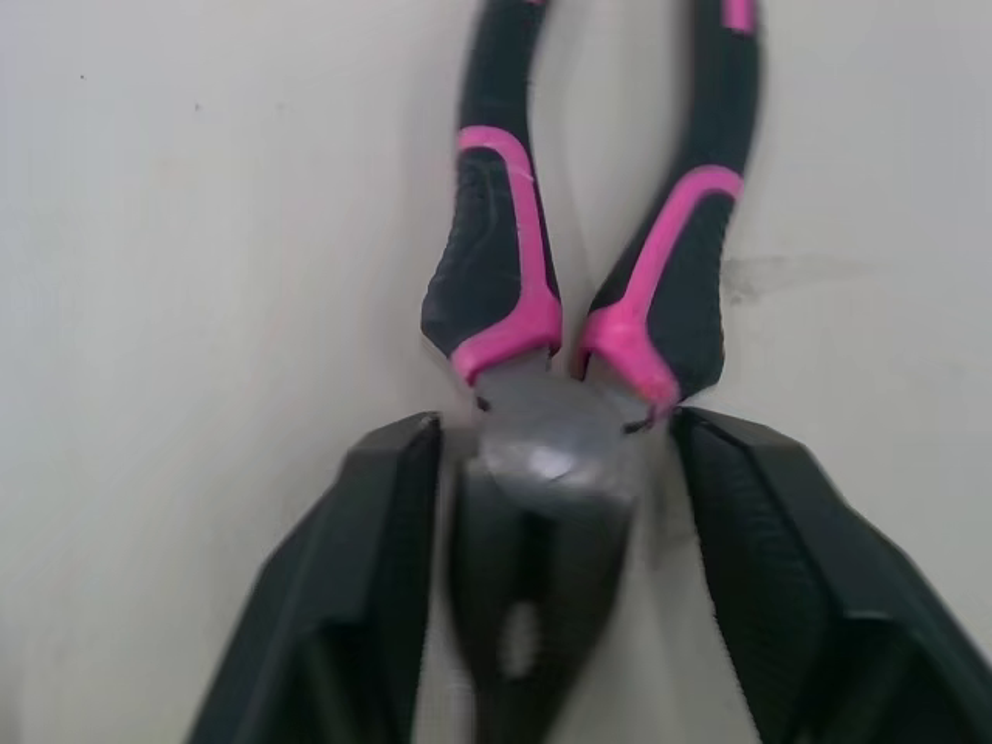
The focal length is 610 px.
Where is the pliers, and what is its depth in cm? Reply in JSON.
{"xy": [552, 484], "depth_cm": 7.6}
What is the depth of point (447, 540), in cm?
8.5
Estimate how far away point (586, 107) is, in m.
0.128
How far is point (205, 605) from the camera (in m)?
0.096
